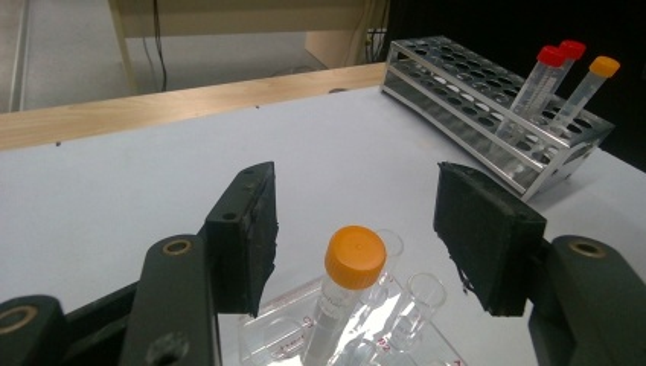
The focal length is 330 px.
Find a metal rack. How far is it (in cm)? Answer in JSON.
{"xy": [463, 80], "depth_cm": 38.0}
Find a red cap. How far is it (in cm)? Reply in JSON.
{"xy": [550, 57], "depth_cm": 29.1}
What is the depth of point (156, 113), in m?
0.40
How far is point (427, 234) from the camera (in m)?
0.29
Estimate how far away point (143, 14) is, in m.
1.24
